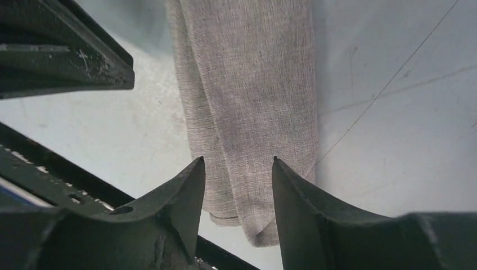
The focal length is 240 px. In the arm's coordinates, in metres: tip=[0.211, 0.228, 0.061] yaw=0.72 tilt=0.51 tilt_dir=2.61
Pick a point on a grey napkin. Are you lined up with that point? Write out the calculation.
Grey napkin: at (244, 39)
Spot straight below the gripper: (244, 145)
Offset right in the image ≈ -0.002 m
Offset up in the image ≈ 0.069 m
Image right, in the arm's axes = (cos(yaw), sin(yaw)) = (cos(0.72), sin(0.72)) = (0.752, 0.659)
Image up, in the arm's axes = (-sin(yaw), cos(yaw)) = (-0.659, 0.752)
Move = offset right * image right + offset up * image up = -0.002 * (0.752, 0.659) + 0.069 * (-0.659, 0.752) = (-0.047, 0.051) m
New position = tip + move = (0.211, 0.228) + (-0.047, 0.051) = (0.164, 0.279) m
Distance to move = sqrt((-0.047)^2 + 0.051^2) = 0.069 m
Lined up (within 0.02 m)? 0.069 >= 0.02, so no
